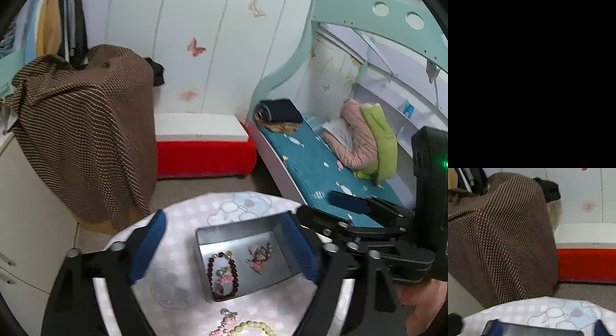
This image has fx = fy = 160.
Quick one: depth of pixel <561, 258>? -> 41.4 inches.
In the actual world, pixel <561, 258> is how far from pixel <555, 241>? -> 4.7 inches.
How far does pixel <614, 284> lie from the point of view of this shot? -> 42.4 inches.
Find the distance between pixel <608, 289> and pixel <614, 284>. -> 2.8 inches.
